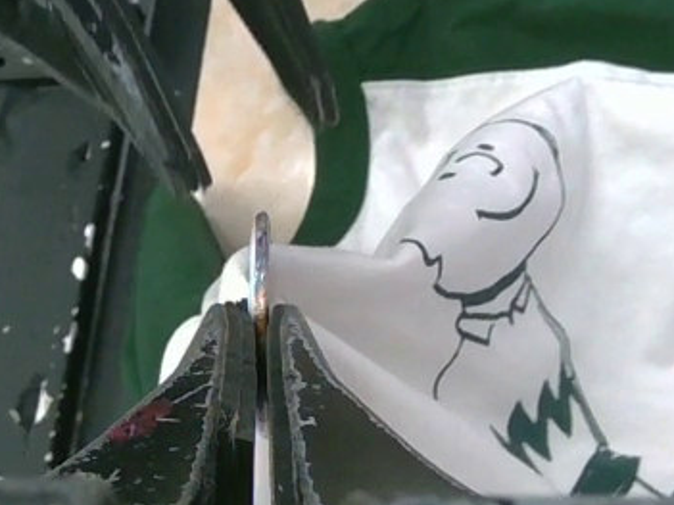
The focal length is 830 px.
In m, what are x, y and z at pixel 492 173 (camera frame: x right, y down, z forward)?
(0.052, -0.027, 0.287)

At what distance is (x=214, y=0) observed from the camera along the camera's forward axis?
1.365 feet

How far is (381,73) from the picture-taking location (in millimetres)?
378

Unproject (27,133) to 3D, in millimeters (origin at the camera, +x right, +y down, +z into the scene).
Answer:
(-154, -59, 402)

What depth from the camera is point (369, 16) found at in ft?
1.235

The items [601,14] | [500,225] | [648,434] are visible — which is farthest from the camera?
[601,14]

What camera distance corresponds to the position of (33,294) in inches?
14.63

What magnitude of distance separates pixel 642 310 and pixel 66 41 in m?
0.234

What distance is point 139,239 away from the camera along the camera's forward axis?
1.242ft

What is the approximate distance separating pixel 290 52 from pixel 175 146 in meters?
0.027

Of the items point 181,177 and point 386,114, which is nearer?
point 181,177

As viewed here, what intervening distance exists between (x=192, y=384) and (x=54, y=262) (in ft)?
0.966

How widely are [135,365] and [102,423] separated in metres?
0.027

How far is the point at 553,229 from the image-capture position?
0.305m

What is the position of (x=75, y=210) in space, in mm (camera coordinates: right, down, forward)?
(-124, -20, 384)

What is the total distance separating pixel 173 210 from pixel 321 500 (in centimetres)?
31.4

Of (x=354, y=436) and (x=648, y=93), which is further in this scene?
(x=648, y=93)

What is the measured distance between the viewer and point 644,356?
31.5 cm

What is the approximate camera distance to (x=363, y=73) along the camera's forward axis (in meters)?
0.378

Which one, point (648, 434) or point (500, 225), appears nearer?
point (500, 225)

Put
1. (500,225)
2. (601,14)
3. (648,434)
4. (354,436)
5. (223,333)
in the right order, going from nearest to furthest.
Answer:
(354,436), (223,333), (500,225), (648,434), (601,14)

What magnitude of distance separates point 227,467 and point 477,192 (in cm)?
21.4

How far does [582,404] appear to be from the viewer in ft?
1.016
